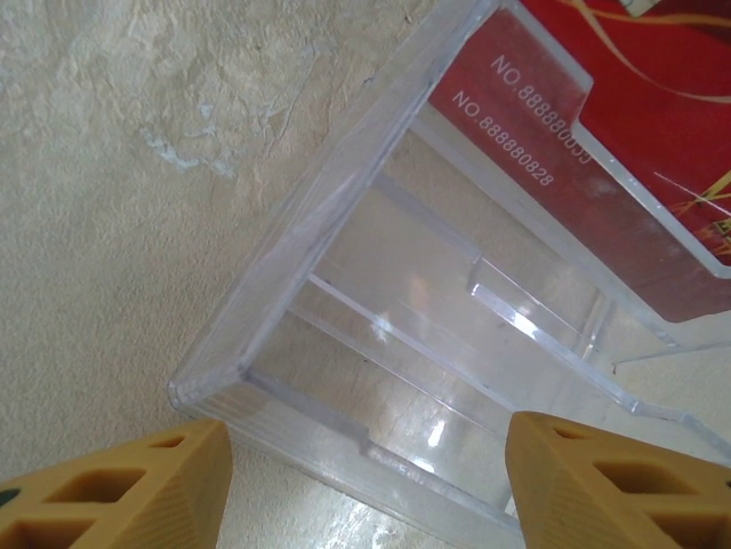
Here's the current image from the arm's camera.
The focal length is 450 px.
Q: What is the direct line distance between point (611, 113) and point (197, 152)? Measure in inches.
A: ~3.4 in.
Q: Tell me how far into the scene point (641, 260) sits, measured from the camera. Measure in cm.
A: ~10.1 cm.
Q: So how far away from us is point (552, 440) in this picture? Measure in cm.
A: ~7.6 cm.
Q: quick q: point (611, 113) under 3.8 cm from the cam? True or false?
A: False.
